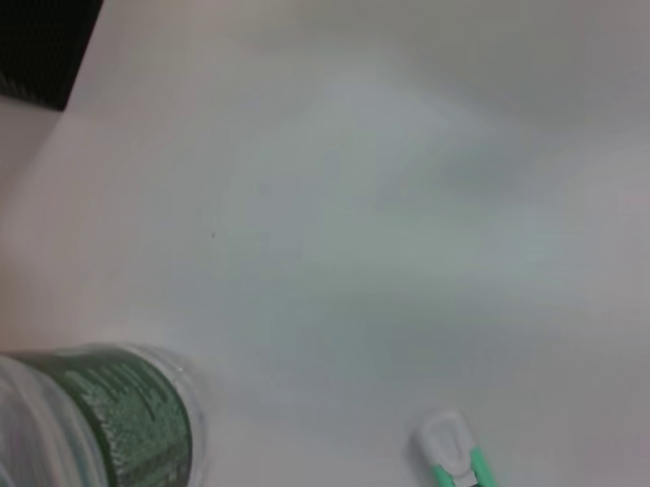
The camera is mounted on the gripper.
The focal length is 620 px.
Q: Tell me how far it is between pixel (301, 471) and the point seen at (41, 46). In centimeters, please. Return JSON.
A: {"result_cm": 15.7}
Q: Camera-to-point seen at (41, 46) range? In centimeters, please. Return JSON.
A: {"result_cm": 19.7}
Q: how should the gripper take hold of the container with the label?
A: gently around its sides, without squeezing hard
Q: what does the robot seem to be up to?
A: it may be getting ready to pick something up off the surface, but a single photo doesn't make the task clear.
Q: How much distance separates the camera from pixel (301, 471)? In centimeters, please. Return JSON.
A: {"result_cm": 19.6}
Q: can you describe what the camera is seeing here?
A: it's a mostly empty, pale surface with a few things around the edges. a clear container with a green label is at the lower left, and a small white and green item pokes in at the bottom. there's also a dark textured object in the top left corner.
